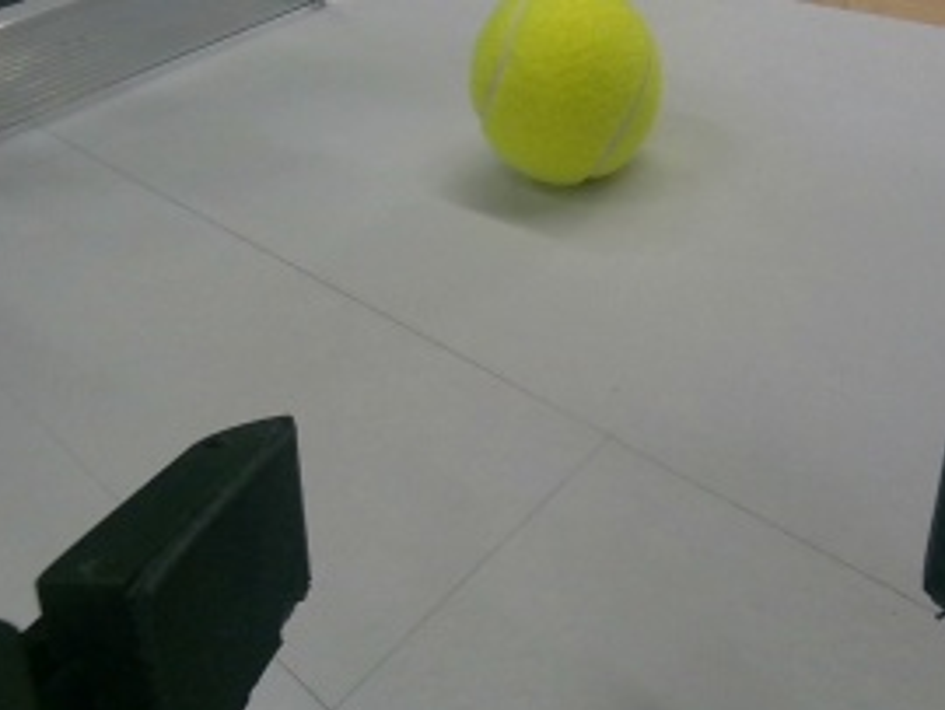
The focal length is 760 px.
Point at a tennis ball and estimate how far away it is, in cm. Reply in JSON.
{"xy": [565, 85], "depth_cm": 24.2}
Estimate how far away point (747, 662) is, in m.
0.155
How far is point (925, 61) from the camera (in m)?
0.336
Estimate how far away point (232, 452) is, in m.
0.084
